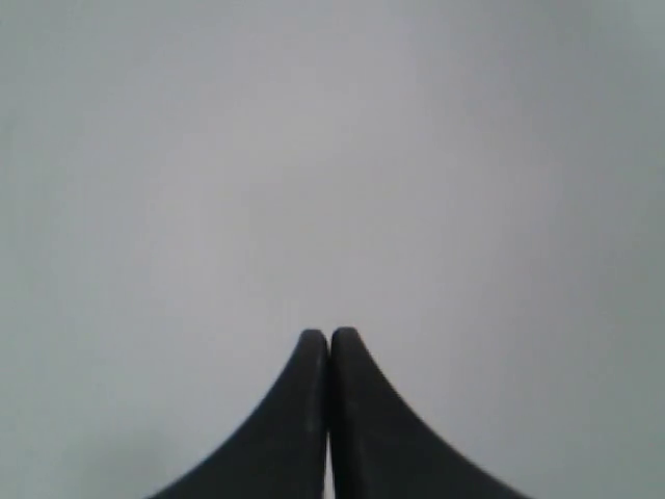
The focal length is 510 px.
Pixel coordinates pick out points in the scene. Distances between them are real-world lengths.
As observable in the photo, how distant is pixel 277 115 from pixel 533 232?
0.720ft

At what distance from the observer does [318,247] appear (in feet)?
1.301

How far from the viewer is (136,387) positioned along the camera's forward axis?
1.259ft

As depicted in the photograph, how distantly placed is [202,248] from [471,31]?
0.900 ft

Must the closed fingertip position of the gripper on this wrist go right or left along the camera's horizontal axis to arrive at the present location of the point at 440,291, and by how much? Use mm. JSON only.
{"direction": "right", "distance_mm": 85}

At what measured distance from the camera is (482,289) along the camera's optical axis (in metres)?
0.394

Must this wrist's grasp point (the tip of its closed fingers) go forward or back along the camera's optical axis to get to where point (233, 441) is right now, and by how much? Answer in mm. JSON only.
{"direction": "back", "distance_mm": 47}

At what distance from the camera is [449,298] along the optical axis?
39.3 centimetres

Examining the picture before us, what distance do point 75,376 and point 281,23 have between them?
31.6cm

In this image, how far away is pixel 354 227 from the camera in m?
0.398

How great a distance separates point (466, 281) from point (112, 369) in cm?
27.5

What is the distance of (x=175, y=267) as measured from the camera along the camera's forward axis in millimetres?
395

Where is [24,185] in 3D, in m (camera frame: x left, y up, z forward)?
(0.238, 0.033, 0.402)

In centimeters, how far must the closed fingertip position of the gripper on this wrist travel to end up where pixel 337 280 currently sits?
27.4

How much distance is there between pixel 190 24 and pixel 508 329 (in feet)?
1.135

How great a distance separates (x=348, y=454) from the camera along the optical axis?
0.237 ft

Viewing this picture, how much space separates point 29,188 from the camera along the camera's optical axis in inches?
15.80

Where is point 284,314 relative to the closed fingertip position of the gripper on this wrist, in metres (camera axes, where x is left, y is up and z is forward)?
(0.035, -0.034, 0.270)

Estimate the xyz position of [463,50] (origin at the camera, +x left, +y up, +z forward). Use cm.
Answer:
(-10.6, 14.2, 41.1)

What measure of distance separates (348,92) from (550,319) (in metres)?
0.235

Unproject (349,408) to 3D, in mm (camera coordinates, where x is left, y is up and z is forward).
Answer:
(-3, -29, 83)

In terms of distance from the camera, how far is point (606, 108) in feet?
1.330
